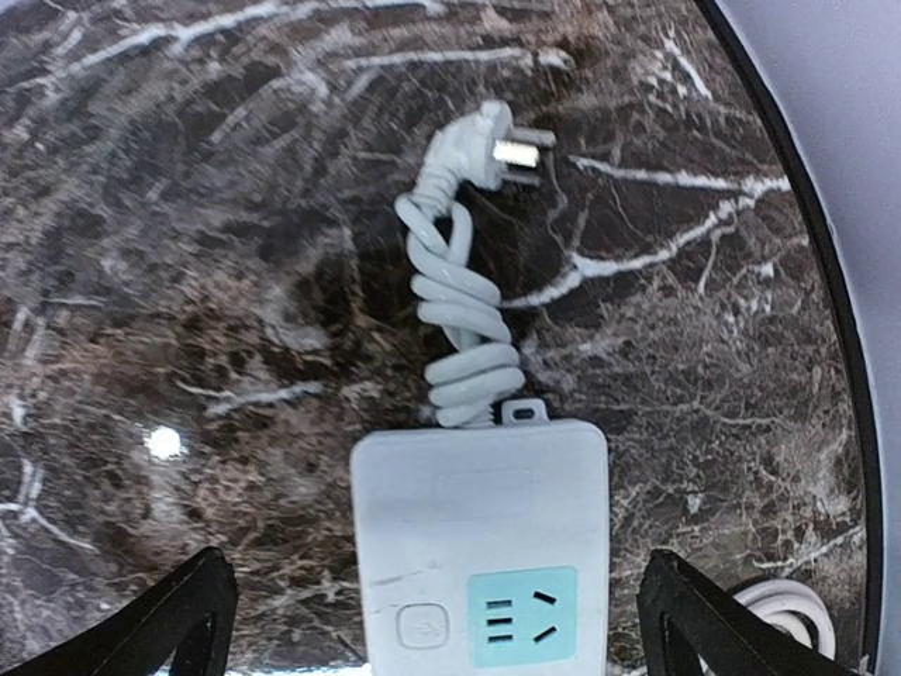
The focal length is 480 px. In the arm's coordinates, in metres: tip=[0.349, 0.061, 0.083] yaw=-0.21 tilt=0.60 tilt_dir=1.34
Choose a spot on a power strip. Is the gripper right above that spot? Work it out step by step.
Power strip: pixel (483, 535)
Where the gripper would land: (437, 536)
Offset right in the image ≈ 0.014 m
Offset up in the image ≈ 0.000 m
Image right, in the arm's axes = (cos(yaw), sin(yaw)) = (cos(-0.21), sin(-0.21)) = (0.978, -0.208)
Image up, in the arm's axes = (-sin(yaw), cos(yaw)) = (0.208, 0.978)
Move = offset right × image right + offset up × image up = 0.014 × (0.978, -0.208) + 0.000 × (0.208, 0.978) = (0.014, -0.003) m
Goal = tip + move = (0.349, 0.061) + (0.014, -0.003) = (0.363, 0.058) m
Distance to move = √(0.014² + (-0.003)²) = 0.014 m
Lined up (within 0.02 m)? 0.014 < 0.02, so yes
